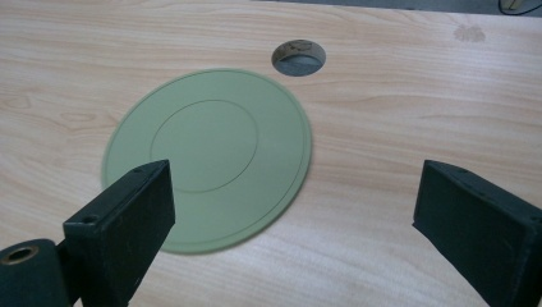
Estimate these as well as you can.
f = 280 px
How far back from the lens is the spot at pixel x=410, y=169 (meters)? 0.190
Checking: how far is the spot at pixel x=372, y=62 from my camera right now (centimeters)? 24.3
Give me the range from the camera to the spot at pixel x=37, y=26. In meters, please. 0.326
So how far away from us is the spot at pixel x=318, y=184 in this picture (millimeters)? 190
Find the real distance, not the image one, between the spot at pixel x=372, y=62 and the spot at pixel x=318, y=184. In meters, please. 0.128
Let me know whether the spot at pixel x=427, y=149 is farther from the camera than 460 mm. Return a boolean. false
